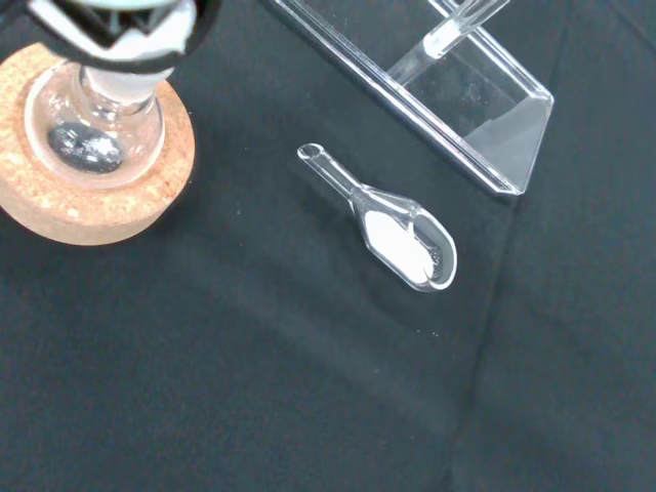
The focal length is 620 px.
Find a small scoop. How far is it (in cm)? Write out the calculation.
Pixel: (406, 238)
Endpoints: (312, 144), (451, 282)
Size in the image = sqrt((451 - 312)^2 + (282 - 144)^2) = 196 px
Actual size ≈ 10.5 cm
Distance from the camera = focal length * actual size / size in the image = 620 * 10.5 / 196 = 33.2 cm
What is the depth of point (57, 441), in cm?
23.5
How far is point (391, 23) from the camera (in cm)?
38.9
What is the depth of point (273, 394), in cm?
28.4
